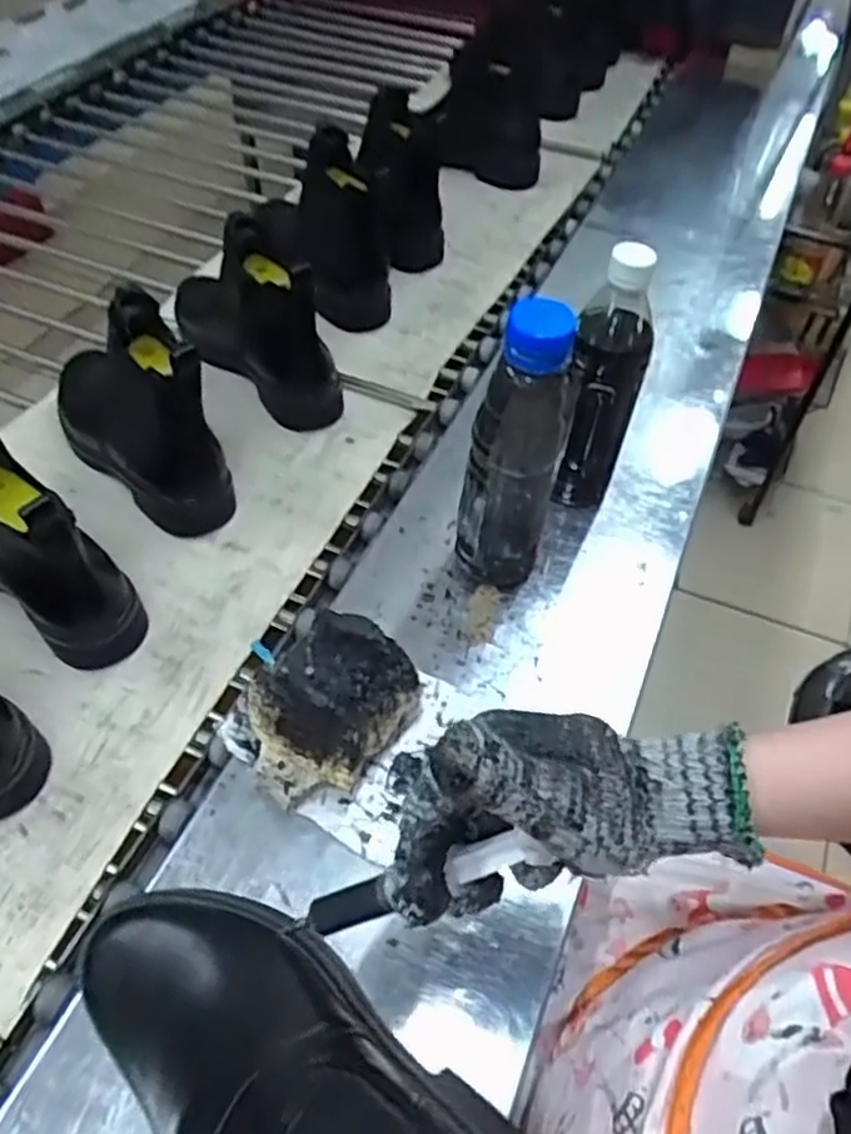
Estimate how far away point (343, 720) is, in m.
0.450
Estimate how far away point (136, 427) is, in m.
0.622
